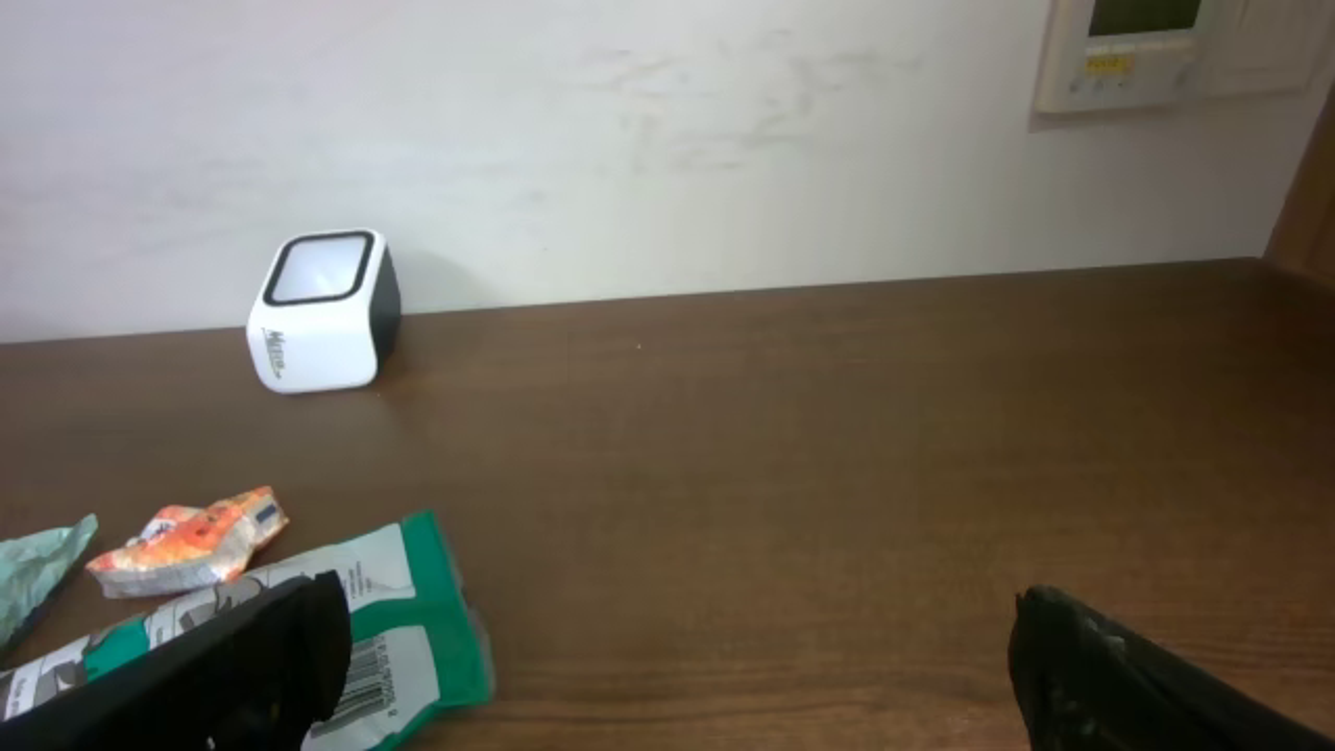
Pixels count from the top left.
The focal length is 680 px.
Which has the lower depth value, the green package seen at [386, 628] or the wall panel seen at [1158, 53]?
The green package.
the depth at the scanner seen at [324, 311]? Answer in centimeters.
49.5 centimeters.
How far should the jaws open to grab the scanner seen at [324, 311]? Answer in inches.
4.4 inches.
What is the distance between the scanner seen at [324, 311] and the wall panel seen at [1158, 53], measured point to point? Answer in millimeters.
663 millimeters.
